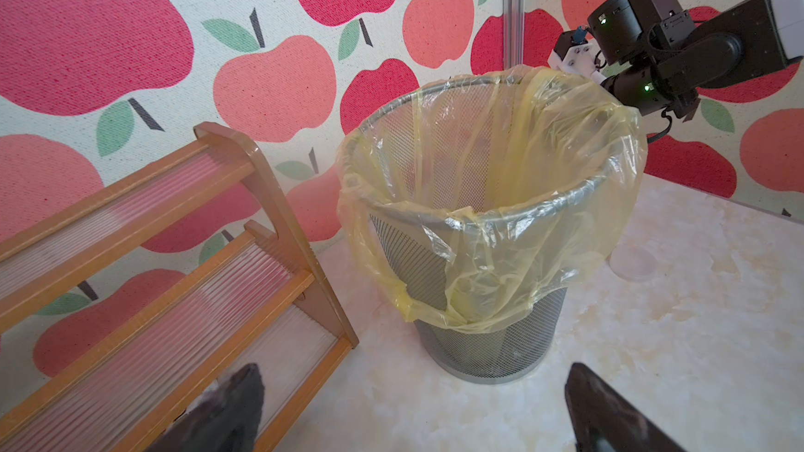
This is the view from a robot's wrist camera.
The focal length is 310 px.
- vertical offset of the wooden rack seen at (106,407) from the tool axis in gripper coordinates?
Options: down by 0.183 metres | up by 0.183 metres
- down by 0.183 metres
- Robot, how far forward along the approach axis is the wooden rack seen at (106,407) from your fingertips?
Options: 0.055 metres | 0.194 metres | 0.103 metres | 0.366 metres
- 0.103 metres
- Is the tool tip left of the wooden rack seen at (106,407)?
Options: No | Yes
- No
